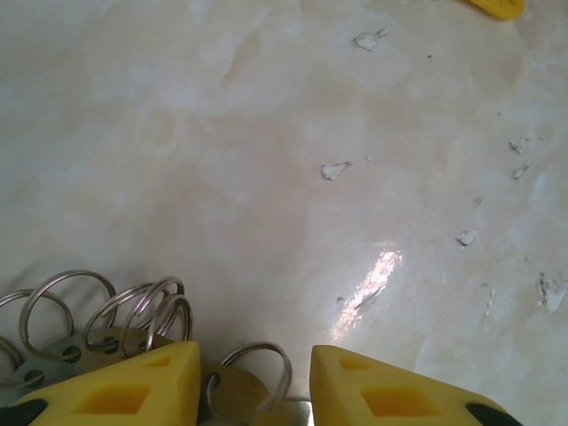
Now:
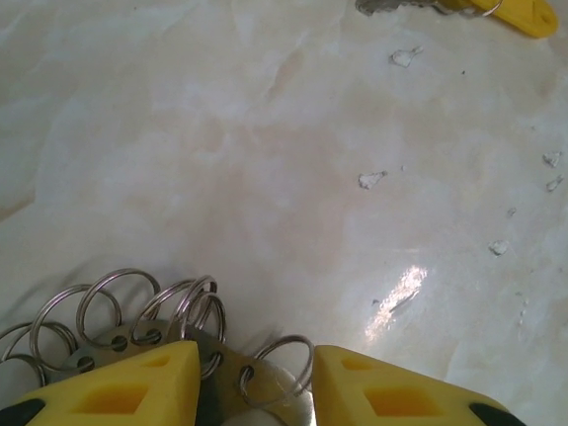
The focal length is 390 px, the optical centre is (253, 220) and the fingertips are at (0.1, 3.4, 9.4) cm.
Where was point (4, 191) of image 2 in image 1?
out of view
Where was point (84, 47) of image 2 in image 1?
[14, 28]
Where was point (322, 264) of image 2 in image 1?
[283, 262]
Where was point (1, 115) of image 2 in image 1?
out of view
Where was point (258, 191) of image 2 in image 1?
[213, 185]
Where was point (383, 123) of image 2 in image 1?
[347, 110]
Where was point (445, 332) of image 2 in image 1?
[411, 327]
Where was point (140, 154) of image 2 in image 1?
[82, 147]
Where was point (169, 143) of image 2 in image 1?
[114, 135]
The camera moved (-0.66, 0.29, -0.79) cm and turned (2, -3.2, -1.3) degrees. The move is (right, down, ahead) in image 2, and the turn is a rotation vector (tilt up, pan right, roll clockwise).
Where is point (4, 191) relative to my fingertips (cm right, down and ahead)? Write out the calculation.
Match in image 1: out of view, so can't triangulate
Depth ≈ 10.7 cm
Right of the camera = (x − centre x) × depth / focal length = (4 − 253) × 10.7 / 390 = -6.8 cm
Down from the camera = (y − centre y) × depth / focal length = (191 − 220) × 10.7 / 390 = -0.8 cm
Offset = (right, down, depth) − fingertips = (-6.8, -0.8, 10.7) − (0.1, 3.4, 9.4) = (-6.9, -4.2, 1.3) cm
Between the fingers? no
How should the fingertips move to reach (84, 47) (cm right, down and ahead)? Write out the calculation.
Match in image 1: (14, 28)
Lens distortion: small
Corrected for the turn = (14, 28) rotated by (-2, 3.2, 1.3) degrees = (51, 45)
Shift in x = 51 − 84 = -33 px
Pixels from centre = 51 − 253 = -202 px
Depth = (focal length × move right − pixels from centre × move ahead) / shift = (390 × (-0.66) − (-202) × (-0.79)) / (-33) = (-257.4 − 159.58) / (-33) = -416.98 / (-33) = 12.6 cm
Right of the camera = (x − centre x) × depth / focal length = (84 − 253) × 12.6 / 390 = -5.5 cm
Down from the camera = (y − centre y) × depth / focal length = (47 − 220) × 12.6 / 390 = -5.6 cm
Offset = (right, down, depth) − fingertips = (-5.5, -5.6, 12.6) − (0.1, 3.4, 9.4) = (-5.6, -9.0, 3.2) cm
Between the fingers? no
